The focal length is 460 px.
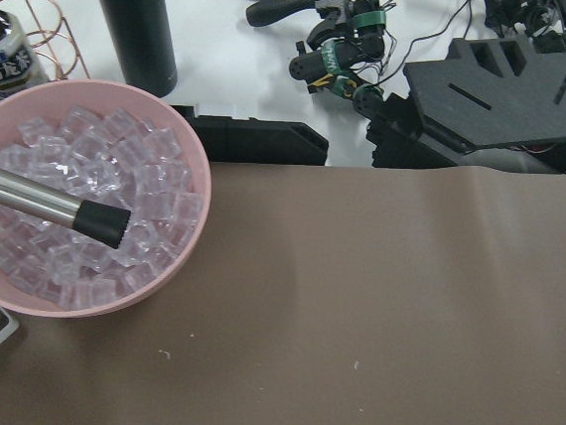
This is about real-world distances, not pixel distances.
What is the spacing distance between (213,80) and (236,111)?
0.197 feet

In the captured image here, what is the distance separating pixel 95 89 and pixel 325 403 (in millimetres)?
332

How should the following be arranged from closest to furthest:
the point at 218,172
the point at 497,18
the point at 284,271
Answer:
the point at 284,271 < the point at 218,172 < the point at 497,18

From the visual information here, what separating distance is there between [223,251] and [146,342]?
0.344ft

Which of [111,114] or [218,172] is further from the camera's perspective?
[218,172]

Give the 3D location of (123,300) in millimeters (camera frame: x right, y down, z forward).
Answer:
(-110, 61, 318)

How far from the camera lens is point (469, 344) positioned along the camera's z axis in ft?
1.391

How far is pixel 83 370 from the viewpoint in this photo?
38.1 cm

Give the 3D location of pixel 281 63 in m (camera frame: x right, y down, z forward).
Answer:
(-0.002, -0.217, 0.675)

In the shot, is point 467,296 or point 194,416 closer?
point 194,416

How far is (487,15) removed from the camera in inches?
28.80

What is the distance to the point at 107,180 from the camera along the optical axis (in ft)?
1.284

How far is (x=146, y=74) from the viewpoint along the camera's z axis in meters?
0.592

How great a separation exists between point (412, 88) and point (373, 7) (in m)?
0.151

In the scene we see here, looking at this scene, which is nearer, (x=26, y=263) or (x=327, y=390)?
(x=26, y=263)

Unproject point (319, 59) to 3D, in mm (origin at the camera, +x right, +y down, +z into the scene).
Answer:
(45, -191, 579)

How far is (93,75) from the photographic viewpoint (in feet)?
2.040

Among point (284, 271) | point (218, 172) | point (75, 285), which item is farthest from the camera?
point (218, 172)

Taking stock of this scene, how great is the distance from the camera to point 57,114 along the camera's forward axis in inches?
15.84

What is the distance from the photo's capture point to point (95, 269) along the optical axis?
375mm

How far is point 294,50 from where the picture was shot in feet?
2.256

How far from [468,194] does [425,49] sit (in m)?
0.324

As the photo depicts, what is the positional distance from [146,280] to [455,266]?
0.293 m
